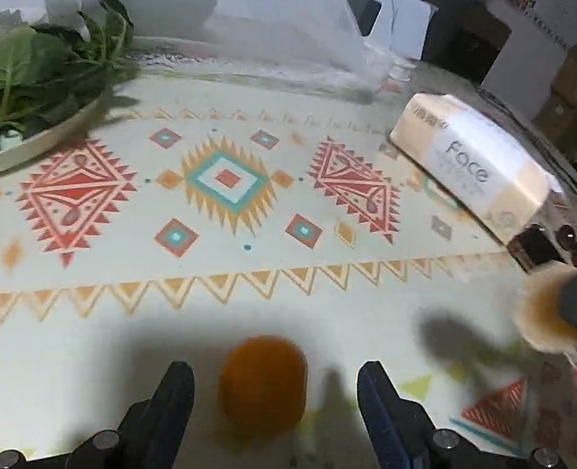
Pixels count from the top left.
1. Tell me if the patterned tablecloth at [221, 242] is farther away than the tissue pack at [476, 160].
no
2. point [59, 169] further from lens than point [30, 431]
yes
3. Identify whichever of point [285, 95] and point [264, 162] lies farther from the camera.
Given point [285, 95] and point [264, 162], the farther one from the lens is point [285, 95].
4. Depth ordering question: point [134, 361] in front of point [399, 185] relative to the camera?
yes
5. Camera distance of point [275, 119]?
Along the camera's viewing axis, point [275, 119] is 277 millimetres out.
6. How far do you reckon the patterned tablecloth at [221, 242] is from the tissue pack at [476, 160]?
The distance separating the patterned tablecloth at [221, 242] and the tissue pack at [476, 160] is roughly 204 millimetres.
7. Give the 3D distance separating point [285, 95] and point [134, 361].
The distance of point [285, 95] from point [134, 361] is about 268 millimetres.
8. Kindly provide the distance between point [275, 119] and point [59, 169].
Straight-line distance, point [275, 119] to point [59, 169]: 167 millimetres.
